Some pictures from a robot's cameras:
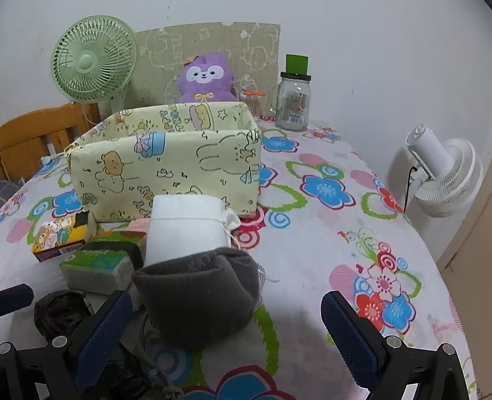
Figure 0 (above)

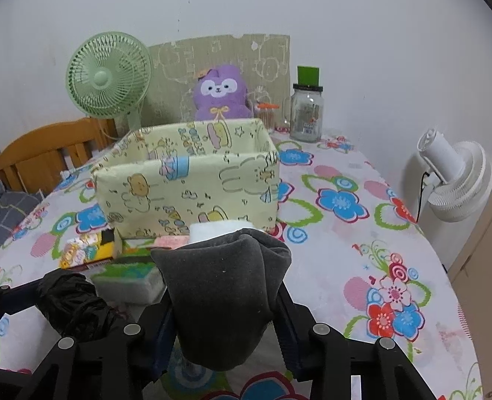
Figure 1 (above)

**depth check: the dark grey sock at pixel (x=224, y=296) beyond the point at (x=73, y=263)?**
No.

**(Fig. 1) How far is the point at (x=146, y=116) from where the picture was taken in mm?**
I'd estimate 648 mm.

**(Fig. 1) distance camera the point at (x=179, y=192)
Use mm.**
About 215 mm.

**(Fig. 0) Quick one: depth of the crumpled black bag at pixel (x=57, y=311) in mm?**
I'd estimate 107 mm.

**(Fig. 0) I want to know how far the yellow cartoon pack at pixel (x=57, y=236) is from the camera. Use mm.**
The camera is 173 mm from the yellow cartoon pack at pixel (x=57, y=236).

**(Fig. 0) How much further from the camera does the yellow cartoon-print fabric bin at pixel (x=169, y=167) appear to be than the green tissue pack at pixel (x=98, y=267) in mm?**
69 mm, approximately.

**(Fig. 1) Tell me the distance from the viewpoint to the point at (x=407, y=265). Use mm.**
Looks like 210 mm.

